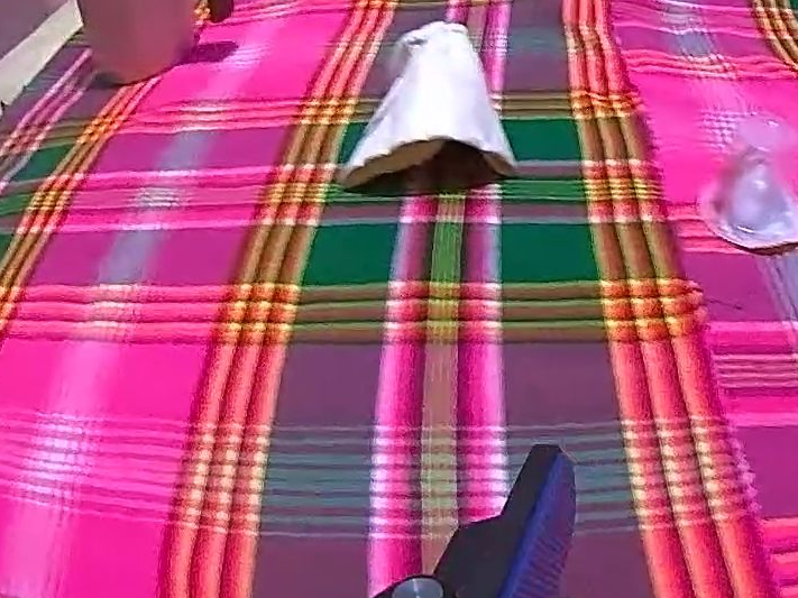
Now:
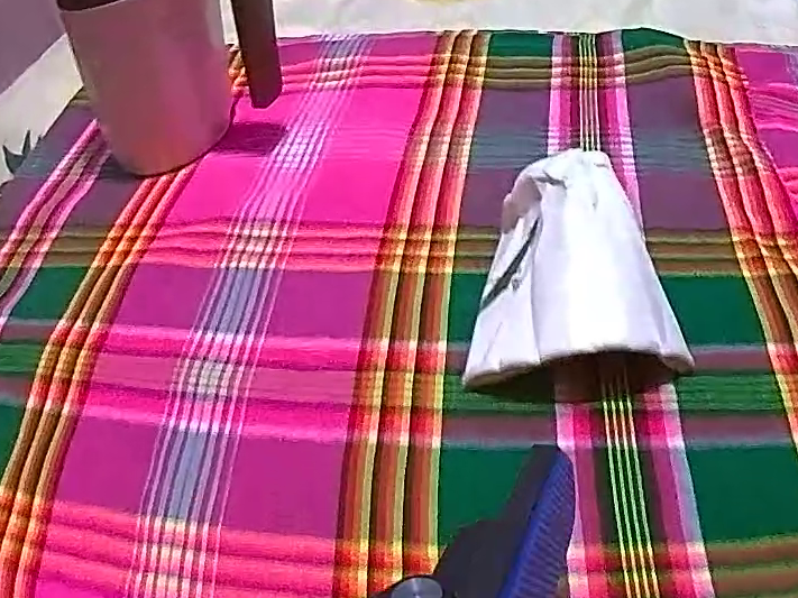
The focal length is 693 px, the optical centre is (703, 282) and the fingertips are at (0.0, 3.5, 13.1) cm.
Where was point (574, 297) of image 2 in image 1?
[418, 108]
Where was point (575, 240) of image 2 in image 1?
[426, 76]
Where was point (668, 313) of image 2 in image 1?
[497, 126]
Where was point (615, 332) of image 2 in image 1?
[445, 128]
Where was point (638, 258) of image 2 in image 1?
[476, 91]
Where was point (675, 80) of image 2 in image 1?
out of view
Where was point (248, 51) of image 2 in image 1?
out of view
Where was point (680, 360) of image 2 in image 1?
[502, 160]
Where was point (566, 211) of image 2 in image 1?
[422, 59]
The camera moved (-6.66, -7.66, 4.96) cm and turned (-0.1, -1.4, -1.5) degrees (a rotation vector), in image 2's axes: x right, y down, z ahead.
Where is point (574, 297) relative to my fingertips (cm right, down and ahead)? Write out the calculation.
Same point in image 1: (418, 108)
Lens distortion: too large to triangulate
Estimated depth ≈ 20.3 cm
Right of the camera = (x - centre x) · depth / focal length = (574 - 703) · 20.3 / 693 = -3.8 cm
Down from the camera = (y - centre y) · depth / focal length = (297 - 282) · 20.3 / 693 = 0.4 cm
Offset = (right, down, depth) - fingertips = (-3.8, 0.4, 20.3) - (0.0, 3.5, 13.1) = (-3.8, -3.1, 7.2) cm
Between the fingers? no
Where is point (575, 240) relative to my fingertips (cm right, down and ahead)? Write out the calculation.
Same point in image 1: (426, 76)
Lens distortion: too large to triangulate
Estimated depth ≈ 21.4 cm
Right of the camera = (x - centre x) · depth / focal length = (575 - 703) · 21.4 / 693 = -4.0 cm
Down from the camera = (y - centre y) · depth / focal length = (240 - 282) · 21.4 / 693 = -1.3 cm
Offset = (right, down, depth) - fingertips = (-4.0, -1.3, 21.4) - (0.0, 3.5, 13.1) = (-4.0, -4.8, 8.3) cm
Between the fingers? no
